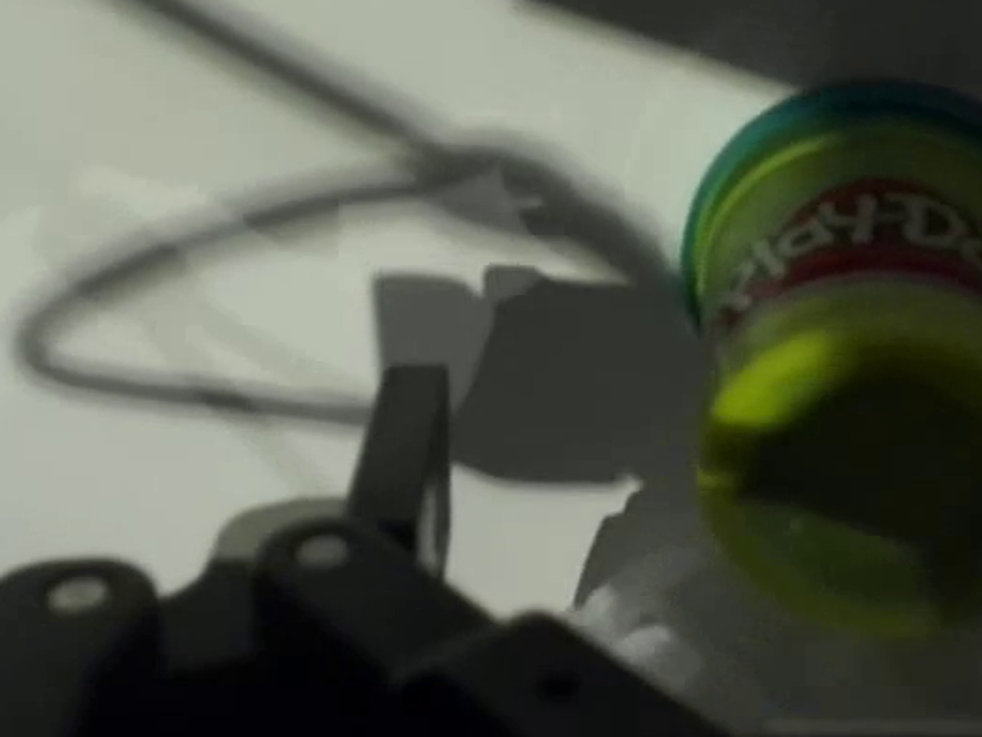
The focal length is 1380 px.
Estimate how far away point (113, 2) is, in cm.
19.6
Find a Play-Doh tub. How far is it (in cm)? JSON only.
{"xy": [885, 361], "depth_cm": 13.5}
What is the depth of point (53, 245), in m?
0.216
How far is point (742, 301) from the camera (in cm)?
15.4
